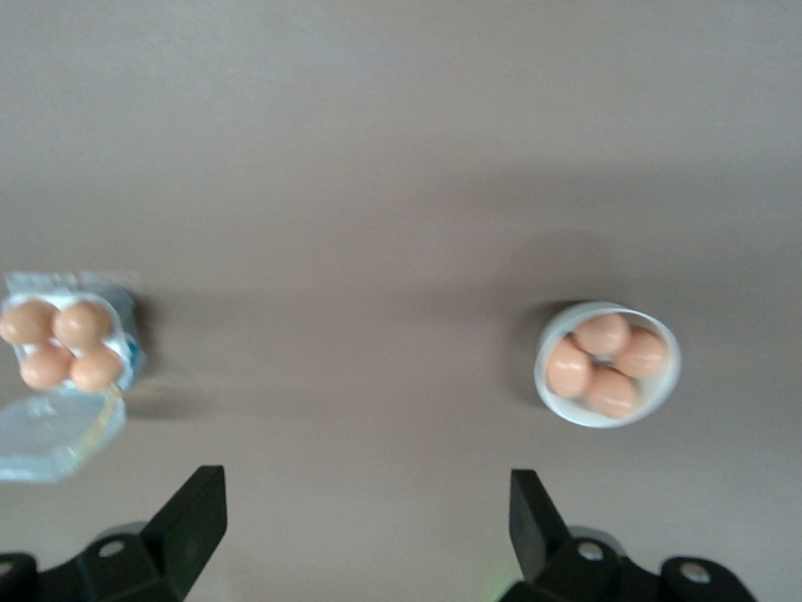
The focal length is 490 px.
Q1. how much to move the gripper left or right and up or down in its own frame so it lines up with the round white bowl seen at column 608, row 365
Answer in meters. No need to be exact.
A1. 0.20 meters right / 0.03 meters down

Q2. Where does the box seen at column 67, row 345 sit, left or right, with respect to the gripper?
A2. left

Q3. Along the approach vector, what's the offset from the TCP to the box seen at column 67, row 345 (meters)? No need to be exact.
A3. 0.27 meters

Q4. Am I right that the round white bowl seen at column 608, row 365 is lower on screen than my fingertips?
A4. no

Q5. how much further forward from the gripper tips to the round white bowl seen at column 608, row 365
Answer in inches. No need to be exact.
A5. 11 inches

